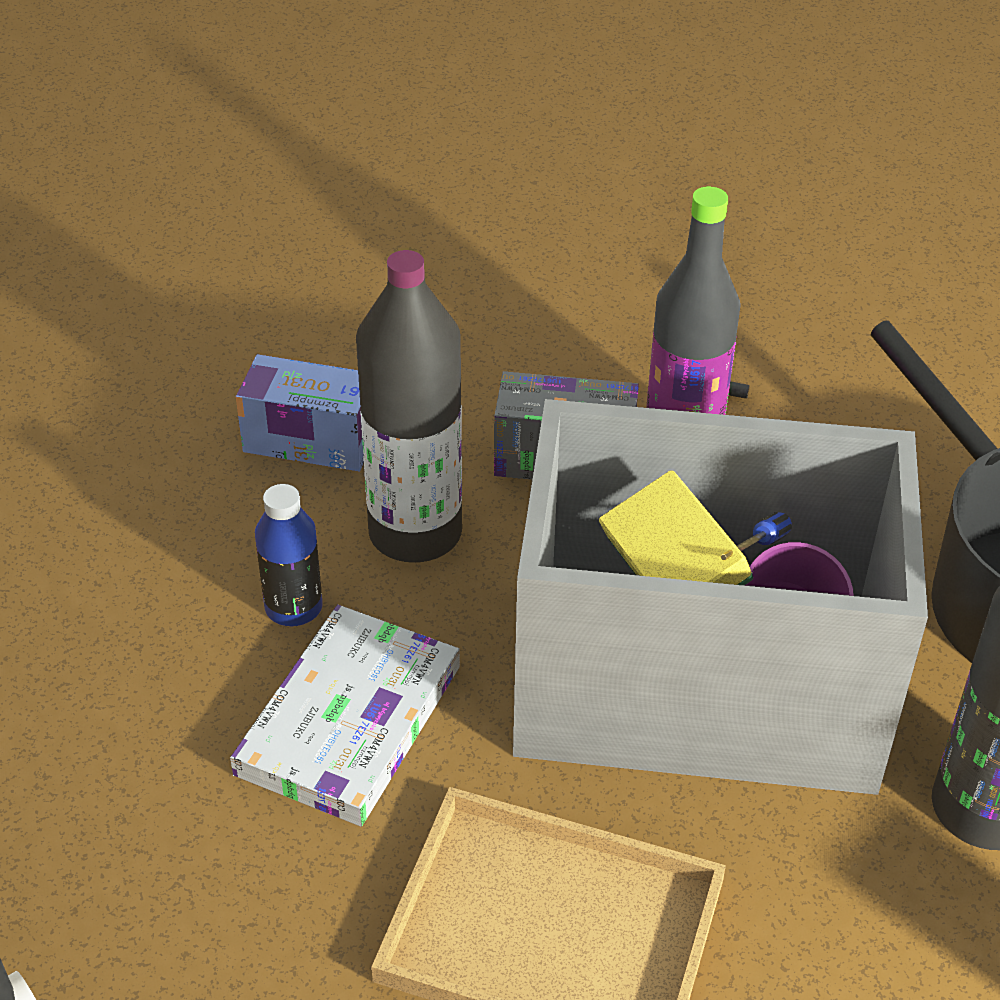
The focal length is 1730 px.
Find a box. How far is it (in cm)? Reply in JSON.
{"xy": [346, 714], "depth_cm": 143.2}
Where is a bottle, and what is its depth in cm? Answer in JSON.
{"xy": [411, 416], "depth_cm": 146.1}
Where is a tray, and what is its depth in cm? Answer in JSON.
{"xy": [545, 911], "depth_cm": 132.9}
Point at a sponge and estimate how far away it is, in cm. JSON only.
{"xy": [673, 536], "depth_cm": 135.5}
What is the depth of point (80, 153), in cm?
205.0
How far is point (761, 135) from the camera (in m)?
2.091
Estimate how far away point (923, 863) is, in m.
1.367
